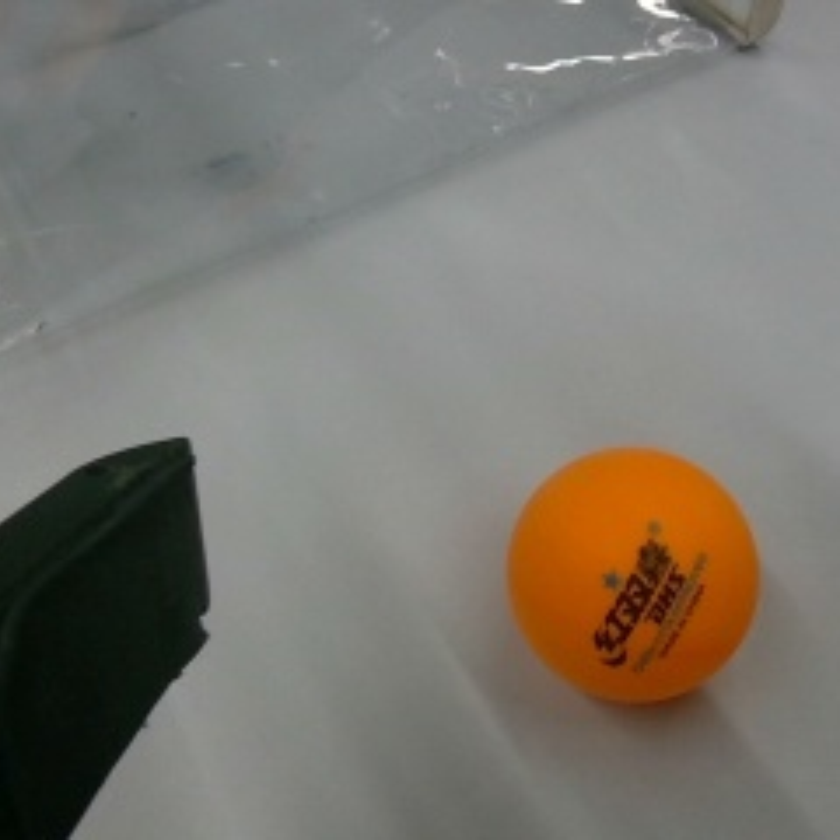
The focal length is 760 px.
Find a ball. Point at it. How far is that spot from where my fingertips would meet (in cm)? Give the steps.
Where the fingertips would meet: at (562, 476), depth: about 11.2 cm
Ball: at (635, 568), depth: about 10.4 cm
Forward = object depth - fingertip depth = 10.4 - 11.2 = -0.8 cm
Right of the fingertips: about 0.9 cm
Down from the fingertips: about 1.2 cm
Distance = sqrt(forward^2 + right^2 + down^2) = sqrt((-0.8)^2 + 0.9^2 + 1.2^2) = 1.7 cm
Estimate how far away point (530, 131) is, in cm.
20.7
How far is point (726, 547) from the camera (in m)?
0.108
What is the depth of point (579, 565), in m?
0.108
